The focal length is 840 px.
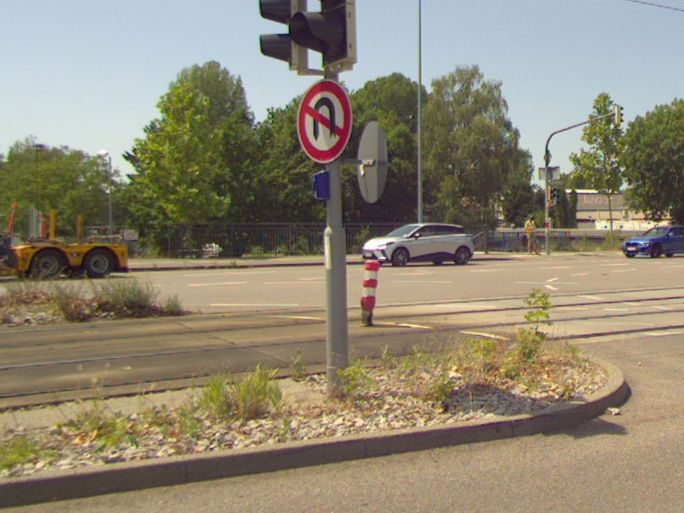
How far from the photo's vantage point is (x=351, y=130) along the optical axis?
635 centimetres

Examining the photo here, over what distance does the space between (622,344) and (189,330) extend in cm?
488

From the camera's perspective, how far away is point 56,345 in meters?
9.08

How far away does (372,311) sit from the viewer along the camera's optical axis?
11.7 metres

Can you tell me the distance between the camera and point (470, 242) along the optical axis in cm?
3124

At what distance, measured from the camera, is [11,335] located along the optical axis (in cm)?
994

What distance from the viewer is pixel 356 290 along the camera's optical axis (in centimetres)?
1093

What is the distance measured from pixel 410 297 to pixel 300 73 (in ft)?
25.3

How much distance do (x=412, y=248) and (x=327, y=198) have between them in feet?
144

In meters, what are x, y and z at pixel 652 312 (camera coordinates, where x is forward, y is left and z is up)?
(11.07, -4.24, -0.75)

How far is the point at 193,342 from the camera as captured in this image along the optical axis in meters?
9.26

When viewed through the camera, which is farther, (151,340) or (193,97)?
(193,97)

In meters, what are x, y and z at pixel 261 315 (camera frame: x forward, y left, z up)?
(11.53, 1.03, -0.73)

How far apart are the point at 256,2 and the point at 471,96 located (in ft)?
220

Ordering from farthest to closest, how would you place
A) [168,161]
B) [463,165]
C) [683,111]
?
1. [683,111]
2. [463,165]
3. [168,161]

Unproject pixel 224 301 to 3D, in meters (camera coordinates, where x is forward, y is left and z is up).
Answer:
(13.39, 1.74, -0.64)

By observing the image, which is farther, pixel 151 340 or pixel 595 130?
pixel 595 130

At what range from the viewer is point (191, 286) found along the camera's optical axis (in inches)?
642

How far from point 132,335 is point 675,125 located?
243ft

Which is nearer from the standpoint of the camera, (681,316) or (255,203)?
(681,316)

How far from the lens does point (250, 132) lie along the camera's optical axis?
60.7 m

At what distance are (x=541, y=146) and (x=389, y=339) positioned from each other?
108 feet

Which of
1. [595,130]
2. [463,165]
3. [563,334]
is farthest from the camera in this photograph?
[463,165]
